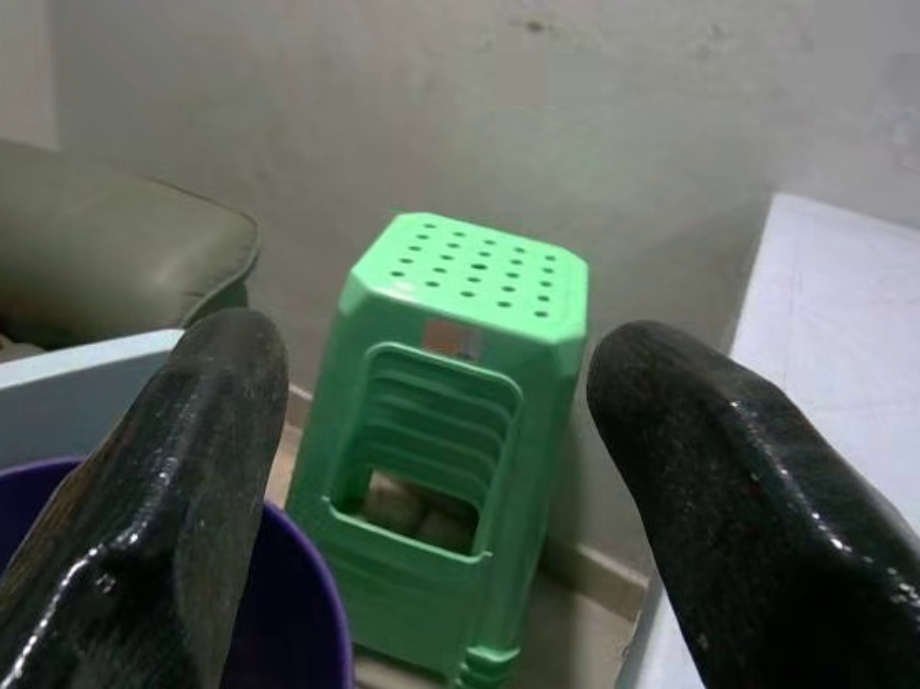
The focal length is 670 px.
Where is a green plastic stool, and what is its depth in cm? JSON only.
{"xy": [463, 307], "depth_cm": 70.2}
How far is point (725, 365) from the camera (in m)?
0.080
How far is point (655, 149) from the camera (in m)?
0.858
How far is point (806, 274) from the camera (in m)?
0.513
